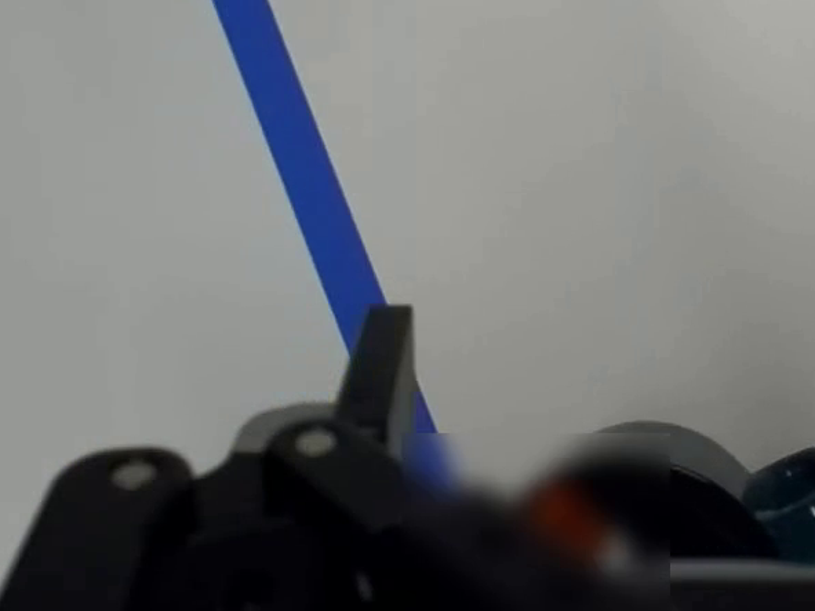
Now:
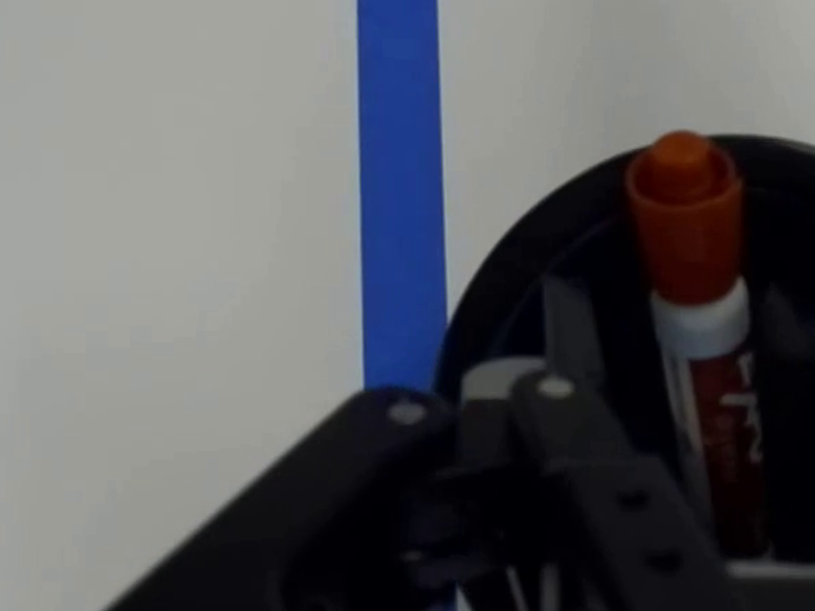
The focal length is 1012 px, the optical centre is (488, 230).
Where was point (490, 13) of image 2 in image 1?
[422, 318]
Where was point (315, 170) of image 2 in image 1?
hidden
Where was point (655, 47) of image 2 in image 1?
[535, 311]
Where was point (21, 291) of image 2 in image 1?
hidden
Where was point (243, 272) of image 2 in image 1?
hidden
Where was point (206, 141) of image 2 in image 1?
hidden
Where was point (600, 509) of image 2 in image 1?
on the gripper
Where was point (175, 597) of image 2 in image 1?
on the gripper
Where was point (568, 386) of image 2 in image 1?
on the gripper
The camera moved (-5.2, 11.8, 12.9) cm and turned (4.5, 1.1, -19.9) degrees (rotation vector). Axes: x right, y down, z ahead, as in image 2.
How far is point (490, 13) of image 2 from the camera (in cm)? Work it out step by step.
Same point in image 1: (422, 318)
Lens distortion: small
With the camera's turn undone = (422, 318) rotated by (-4.5, -1.1, 19.9) degrees = (362, 366)
Parallax in y = 366 − 13 = 353 px
Pixels from centre = 366 − 230 = 136 px
Depth = (focal length × move down − pixels from centre × move ahead) / parallax = (1012 × 11.8 − 136 × 12.9) / 353 = (11941.6 − 1754.4) / 353 = 10187.2 / 353 = 28.9 cm
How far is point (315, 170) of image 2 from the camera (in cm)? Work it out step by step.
Same point in image 1: hidden, so can't triangulate
Depth ≈ 29.1 cm
